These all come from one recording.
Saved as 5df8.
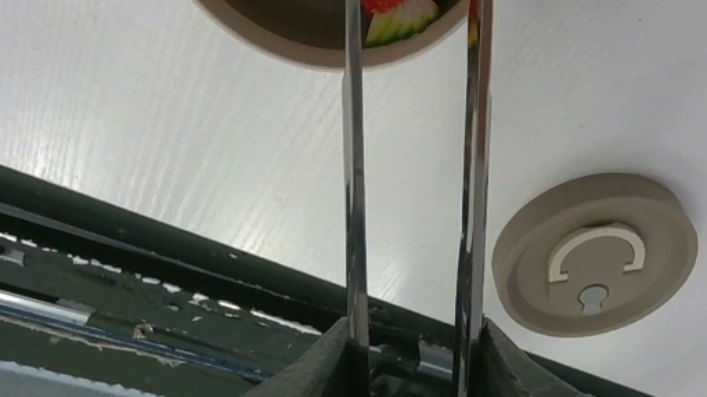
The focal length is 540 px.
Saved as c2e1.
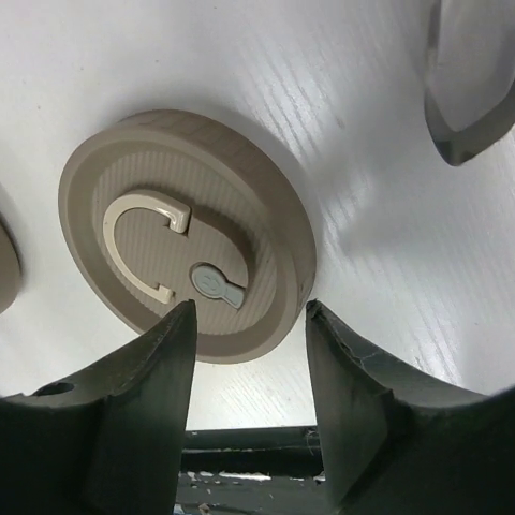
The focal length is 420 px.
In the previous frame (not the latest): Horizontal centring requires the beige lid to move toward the left.
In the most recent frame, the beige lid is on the left.
